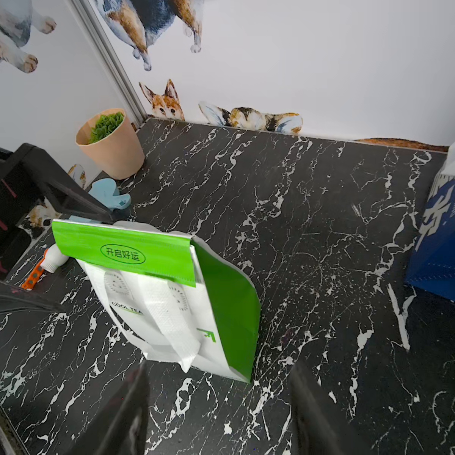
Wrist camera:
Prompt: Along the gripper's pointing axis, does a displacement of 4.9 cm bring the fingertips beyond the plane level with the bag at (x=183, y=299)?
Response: no

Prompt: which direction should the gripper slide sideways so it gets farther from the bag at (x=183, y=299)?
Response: right

